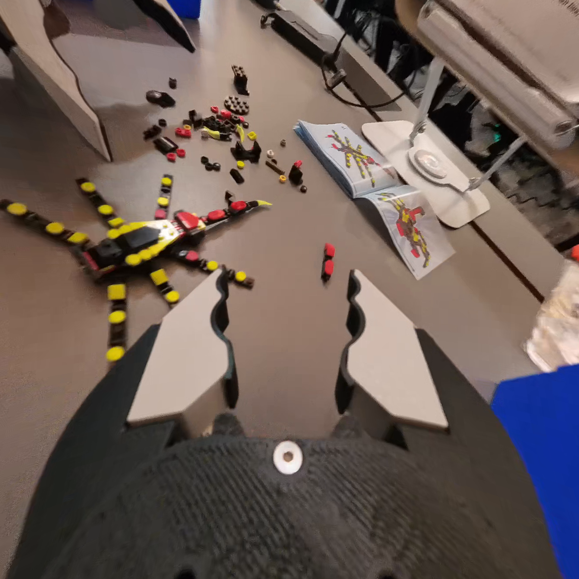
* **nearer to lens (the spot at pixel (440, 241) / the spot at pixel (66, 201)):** the spot at pixel (66, 201)
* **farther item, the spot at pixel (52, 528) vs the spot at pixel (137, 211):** the spot at pixel (137, 211)
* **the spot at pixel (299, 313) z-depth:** 0.21m
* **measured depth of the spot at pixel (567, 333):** 0.33m
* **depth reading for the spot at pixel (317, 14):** 0.57m
